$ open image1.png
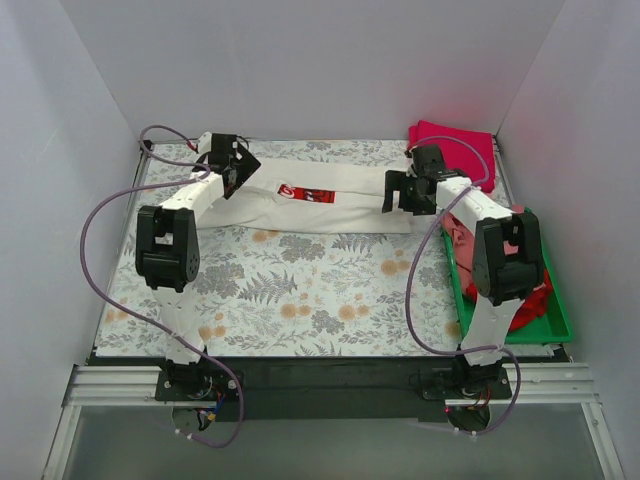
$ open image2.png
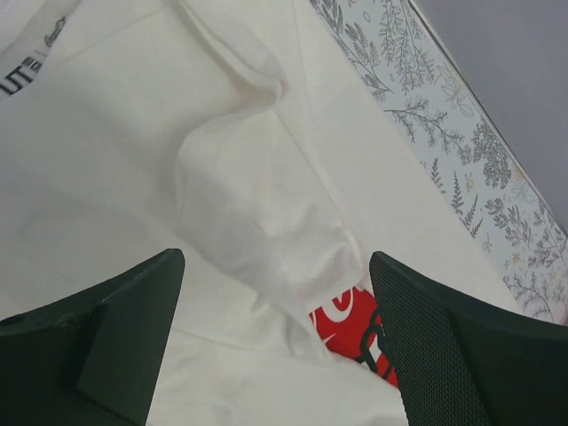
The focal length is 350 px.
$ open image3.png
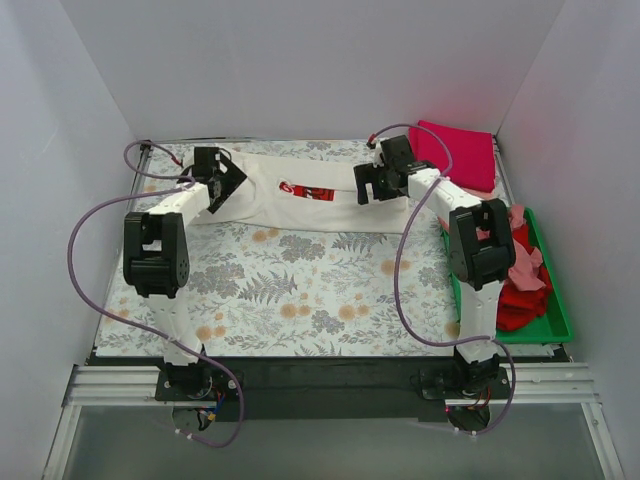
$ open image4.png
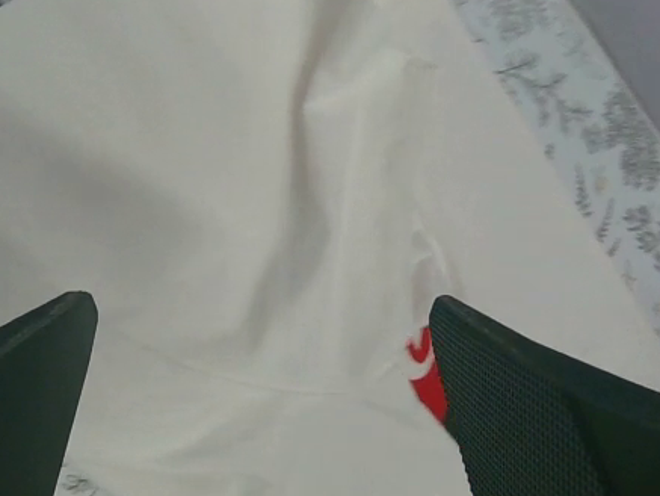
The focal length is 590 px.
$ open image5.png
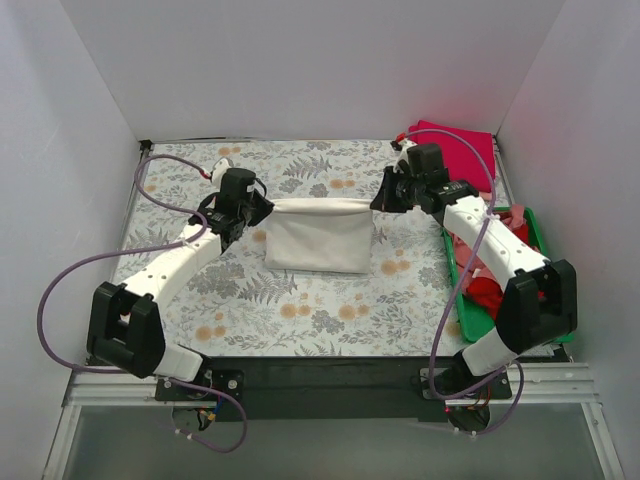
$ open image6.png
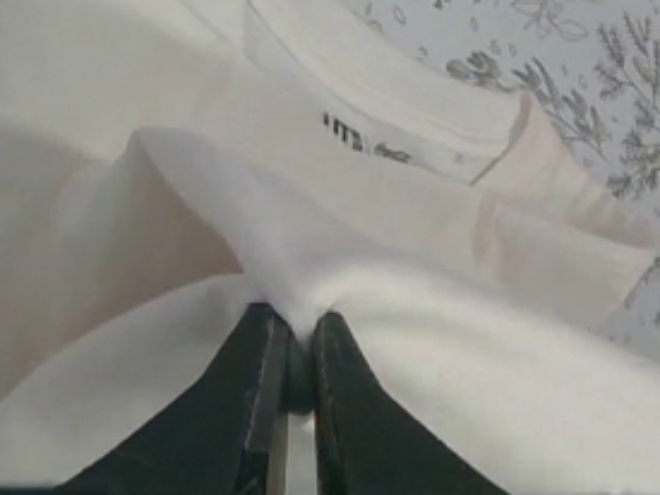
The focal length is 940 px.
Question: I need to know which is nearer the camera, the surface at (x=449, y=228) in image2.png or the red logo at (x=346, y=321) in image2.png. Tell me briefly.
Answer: The red logo at (x=346, y=321) in image2.png.

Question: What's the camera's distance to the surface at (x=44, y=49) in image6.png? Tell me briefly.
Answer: Estimated at 27.4 cm.

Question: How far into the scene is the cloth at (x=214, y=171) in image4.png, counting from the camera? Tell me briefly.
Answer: The camera is 23.5 cm from the cloth at (x=214, y=171) in image4.png.

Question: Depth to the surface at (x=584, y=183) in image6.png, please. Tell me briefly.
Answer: Somewhere near 43.5 cm.

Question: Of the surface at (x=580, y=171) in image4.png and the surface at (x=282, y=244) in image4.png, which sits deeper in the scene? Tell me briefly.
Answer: The surface at (x=580, y=171) in image4.png is further.

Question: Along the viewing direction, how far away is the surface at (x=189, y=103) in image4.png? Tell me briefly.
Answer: Around 22.4 cm.

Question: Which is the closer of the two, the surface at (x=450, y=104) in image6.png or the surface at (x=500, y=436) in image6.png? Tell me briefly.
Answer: The surface at (x=500, y=436) in image6.png is closest.

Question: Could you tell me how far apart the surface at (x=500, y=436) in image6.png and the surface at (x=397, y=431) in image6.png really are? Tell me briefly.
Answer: I get 10.6 cm.

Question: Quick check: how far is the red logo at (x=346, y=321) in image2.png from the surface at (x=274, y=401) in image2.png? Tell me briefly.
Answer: Approximately 8.2 cm.

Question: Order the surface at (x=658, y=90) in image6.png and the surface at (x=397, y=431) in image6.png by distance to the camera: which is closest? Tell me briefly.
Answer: Closer: the surface at (x=397, y=431) in image6.png

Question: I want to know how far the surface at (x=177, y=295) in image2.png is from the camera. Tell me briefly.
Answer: It's about 14.4 cm away.

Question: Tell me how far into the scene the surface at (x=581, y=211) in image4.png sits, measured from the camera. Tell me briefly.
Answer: About 37.5 cm.

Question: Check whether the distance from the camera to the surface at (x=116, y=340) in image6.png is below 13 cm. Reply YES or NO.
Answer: NO

